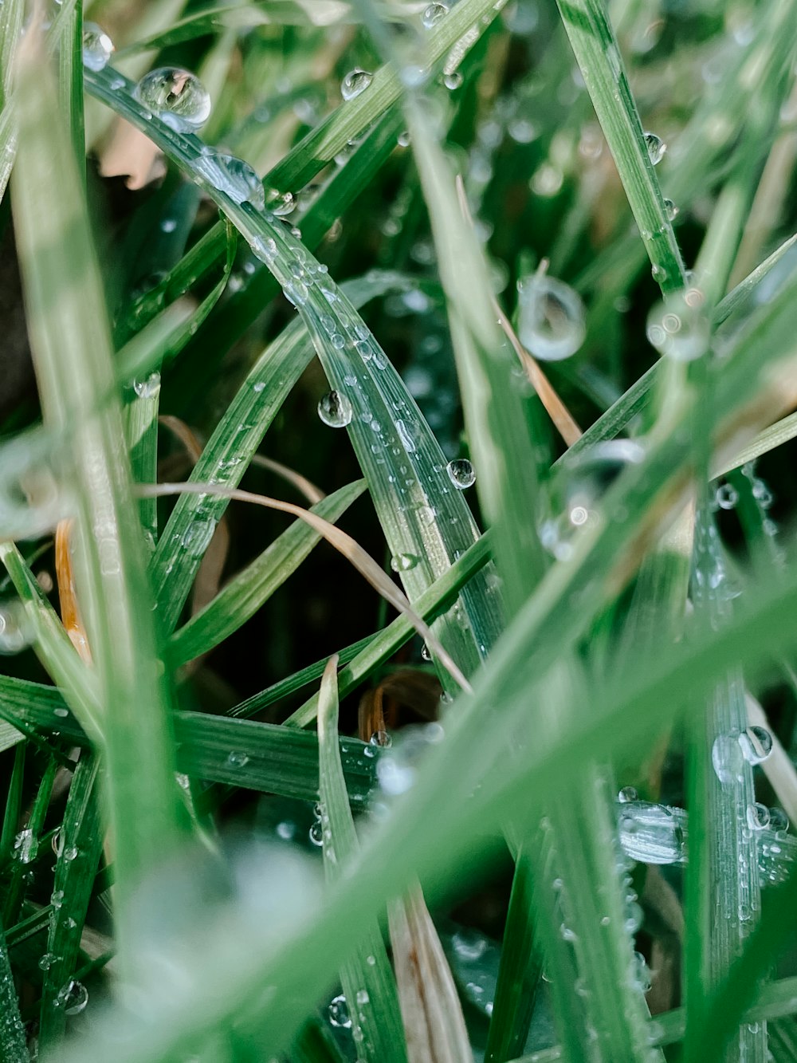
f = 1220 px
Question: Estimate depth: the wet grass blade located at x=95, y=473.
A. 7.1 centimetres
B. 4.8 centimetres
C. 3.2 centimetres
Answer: B

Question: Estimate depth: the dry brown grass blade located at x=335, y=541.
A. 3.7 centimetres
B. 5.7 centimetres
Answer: B

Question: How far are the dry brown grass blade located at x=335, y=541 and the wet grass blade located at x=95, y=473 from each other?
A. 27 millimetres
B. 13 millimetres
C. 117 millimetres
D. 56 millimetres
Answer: B

